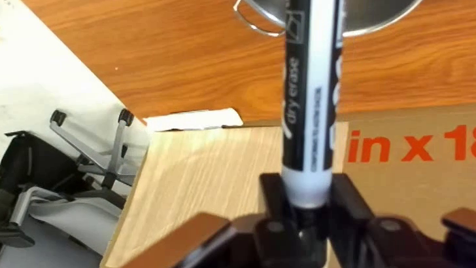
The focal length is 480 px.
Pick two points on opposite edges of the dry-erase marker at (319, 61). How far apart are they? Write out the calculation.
Actual span ~ 1.6 cm
Edge pixels: (285, 60), (340, 62)
Span in pixels = sqrt((340 - 285)**2 + (62 - 60)**2) = 55 px
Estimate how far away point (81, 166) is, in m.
2.625
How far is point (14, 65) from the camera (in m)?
1.960
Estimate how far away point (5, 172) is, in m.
2.421
